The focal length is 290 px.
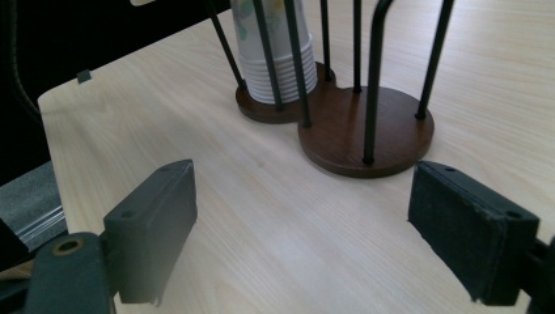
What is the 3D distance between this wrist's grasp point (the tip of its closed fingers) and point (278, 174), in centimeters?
11.4

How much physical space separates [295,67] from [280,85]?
52 mm

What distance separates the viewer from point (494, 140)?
209 millimetres

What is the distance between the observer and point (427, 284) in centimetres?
14.9

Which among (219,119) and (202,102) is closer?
(219,119)

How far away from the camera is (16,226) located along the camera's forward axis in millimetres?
1186

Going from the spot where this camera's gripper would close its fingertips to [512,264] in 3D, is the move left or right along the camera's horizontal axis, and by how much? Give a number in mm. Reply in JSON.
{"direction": "right", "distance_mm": 41}

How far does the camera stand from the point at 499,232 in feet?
0.190

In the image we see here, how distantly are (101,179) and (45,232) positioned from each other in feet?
3.937

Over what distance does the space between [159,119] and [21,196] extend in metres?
1.484

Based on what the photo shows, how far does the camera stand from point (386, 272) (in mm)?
158

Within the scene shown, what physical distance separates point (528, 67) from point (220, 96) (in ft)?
1.007

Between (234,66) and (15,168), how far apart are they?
1.467 metres

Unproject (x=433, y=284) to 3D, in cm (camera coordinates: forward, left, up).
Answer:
(14.9, -8.3, -6.8)

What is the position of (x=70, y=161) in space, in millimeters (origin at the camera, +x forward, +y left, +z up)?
(297, 217, -5)

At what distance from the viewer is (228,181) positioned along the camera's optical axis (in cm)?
23.1

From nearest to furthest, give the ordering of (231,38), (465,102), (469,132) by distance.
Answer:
1. (469,132)
2. (465,102)
3. (231,38)

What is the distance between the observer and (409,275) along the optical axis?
154mm

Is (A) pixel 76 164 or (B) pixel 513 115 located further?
(A) pixel 76 164

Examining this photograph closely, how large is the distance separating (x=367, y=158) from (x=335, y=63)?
0.176m

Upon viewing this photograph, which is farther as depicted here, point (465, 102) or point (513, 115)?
point (465, 102)

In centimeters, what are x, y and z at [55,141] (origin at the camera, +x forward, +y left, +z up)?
(33.3, 26.1, 1.7)

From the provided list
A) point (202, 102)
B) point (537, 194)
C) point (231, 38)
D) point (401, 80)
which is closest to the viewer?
point (537, 194)

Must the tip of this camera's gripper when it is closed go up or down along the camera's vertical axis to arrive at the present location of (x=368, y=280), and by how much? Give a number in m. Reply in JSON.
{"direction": "down", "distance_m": 0.062}

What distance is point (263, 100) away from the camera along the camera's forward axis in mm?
277

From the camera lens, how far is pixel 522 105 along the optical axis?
229 mm

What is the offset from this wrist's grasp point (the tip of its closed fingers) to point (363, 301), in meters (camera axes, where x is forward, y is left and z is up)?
(0.037, -0.037, -0.070)
